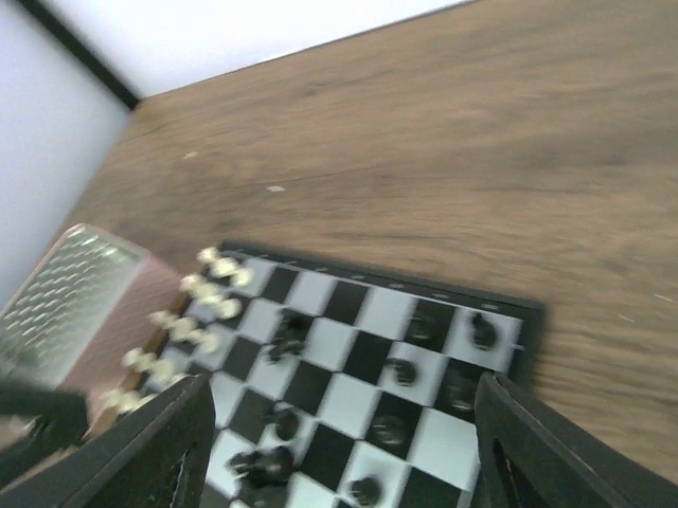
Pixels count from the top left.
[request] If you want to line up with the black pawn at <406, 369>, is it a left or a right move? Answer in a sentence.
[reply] The black pawn at <406, 369> is positioned to the gripper's right.
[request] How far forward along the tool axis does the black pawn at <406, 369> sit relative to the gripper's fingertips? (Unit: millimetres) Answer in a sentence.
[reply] Along where the gripper points, the separation between its tips and the black pawn at <406, 369> is 118 mm.
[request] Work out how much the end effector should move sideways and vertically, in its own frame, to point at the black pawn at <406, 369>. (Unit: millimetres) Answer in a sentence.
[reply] To center the black pawn at <406, 369> on the tool axis, the gripper moves 37 mm to the right and 92 mm down.
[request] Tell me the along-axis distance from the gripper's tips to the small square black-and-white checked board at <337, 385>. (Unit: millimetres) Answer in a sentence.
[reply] The approach depth from the fingertips to the small square black-and-white checked board at <337, 385> is about 132 mm.
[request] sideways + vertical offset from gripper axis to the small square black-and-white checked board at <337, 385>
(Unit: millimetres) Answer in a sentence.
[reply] The alignment correction needed for the small square black-and-white checked board at <337, 385> in gripper coordinates is 3 mm to the left and 117 mm down.
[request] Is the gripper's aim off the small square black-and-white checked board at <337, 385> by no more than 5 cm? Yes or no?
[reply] no
